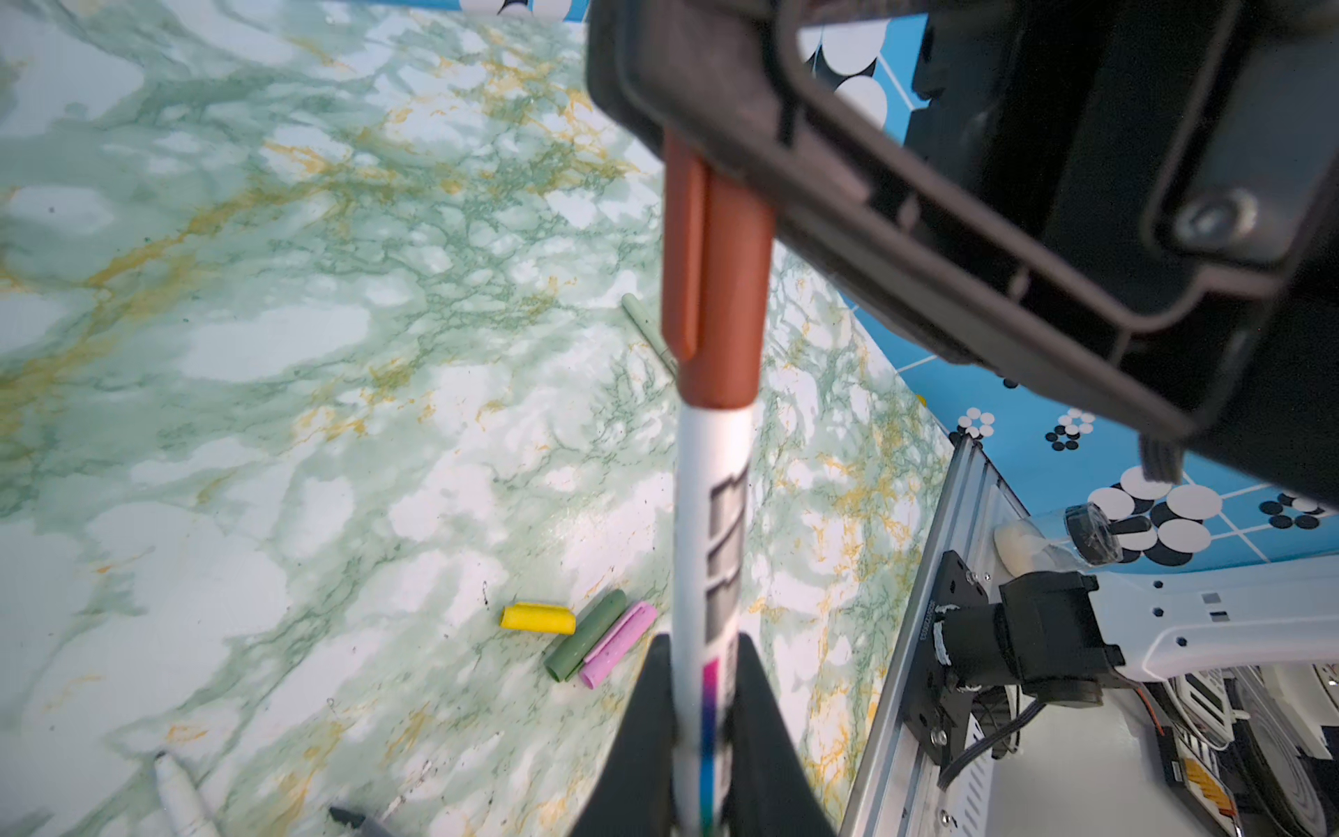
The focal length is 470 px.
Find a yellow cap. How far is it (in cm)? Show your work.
Position in the image: (523, 617)
Opposite edges: (503, 614), (576, 622)
Apparent span = √((576 − 503)² + (622 − 614)²) = 73 px
Real span ≈ 4.1 cm
Depth = focal length × real span / apparent span = 470 × 4.1 / 73 = 26.4 cm
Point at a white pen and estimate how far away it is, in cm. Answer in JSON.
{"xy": [183, 806], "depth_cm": 17.8}
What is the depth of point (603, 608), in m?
0.290
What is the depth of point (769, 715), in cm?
7.1
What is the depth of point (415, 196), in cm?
34.6
